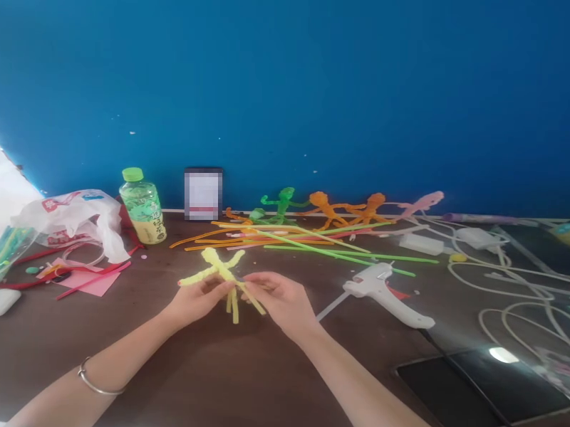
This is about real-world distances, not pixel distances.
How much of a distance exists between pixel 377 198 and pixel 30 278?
2.366 feet

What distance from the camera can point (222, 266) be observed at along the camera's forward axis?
1.047 ft

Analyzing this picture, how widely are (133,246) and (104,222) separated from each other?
12.8 centimetres

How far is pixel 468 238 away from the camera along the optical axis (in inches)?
24.67

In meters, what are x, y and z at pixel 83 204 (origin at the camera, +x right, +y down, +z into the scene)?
(-0.330, -0.027, 0.300)

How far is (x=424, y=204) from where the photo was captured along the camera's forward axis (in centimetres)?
59.1

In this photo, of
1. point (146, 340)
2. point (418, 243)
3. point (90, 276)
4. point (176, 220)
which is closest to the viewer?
point (146, 340)

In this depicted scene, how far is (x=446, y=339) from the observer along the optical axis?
0.399 meters

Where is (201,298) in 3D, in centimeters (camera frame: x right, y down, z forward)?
(-10.3, 15.2, 28.0)

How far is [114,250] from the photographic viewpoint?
29.4 centimetres

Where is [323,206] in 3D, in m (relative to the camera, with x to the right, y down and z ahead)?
(0.071, -0.018, 0.553)

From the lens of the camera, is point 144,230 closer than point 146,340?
No

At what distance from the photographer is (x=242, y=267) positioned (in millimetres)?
420

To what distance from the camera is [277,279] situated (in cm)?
33.0

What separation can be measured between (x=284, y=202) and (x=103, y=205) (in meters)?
0.361

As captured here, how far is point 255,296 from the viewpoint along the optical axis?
30.9 centimetres

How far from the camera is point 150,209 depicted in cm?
33.9

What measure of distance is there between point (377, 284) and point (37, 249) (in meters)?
0.636

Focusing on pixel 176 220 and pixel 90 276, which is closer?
pixel 90 276

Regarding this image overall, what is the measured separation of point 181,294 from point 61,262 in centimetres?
28.1

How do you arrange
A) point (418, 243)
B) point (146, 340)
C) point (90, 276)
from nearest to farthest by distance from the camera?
point (146, 340) < point (90, 276) < point (418, 243)

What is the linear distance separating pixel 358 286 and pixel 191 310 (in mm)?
273

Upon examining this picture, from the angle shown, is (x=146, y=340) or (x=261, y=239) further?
(x=261, y=239)
